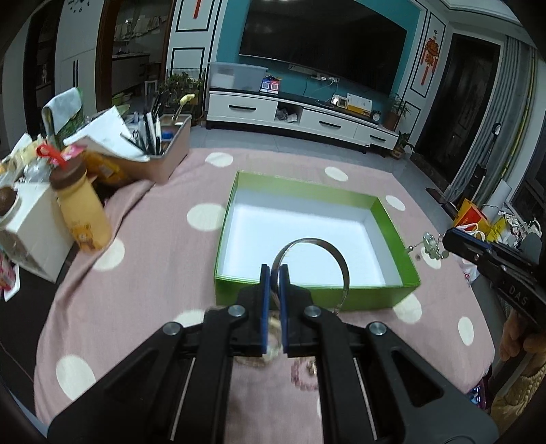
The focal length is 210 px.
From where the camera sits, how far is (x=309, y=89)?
1857 mm

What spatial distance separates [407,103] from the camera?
1945 millimetres

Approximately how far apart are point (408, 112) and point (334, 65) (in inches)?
46.50

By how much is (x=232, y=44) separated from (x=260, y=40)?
0.263 metres

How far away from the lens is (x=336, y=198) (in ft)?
1.250

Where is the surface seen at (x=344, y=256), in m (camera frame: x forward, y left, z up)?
(0.345, -0.125, -0.070)

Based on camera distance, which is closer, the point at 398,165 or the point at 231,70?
the point at 231,70

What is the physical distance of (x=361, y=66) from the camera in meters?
1.620

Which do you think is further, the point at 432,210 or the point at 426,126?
the point at 426,126

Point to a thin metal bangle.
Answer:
(312, 269)

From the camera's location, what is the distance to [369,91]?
1860mm

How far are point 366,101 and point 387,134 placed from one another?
0.440 meters

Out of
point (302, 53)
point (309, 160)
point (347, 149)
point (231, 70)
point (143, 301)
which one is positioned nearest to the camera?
point (143, 301)

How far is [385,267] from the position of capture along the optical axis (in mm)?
323

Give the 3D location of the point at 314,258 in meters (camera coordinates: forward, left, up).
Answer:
(0.331, -0.067, -0.067)

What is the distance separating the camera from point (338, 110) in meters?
1.765

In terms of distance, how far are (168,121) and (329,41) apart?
77.06 inches

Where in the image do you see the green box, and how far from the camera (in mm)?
[389,232], 330 mm

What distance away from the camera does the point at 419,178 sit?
206.7 cm
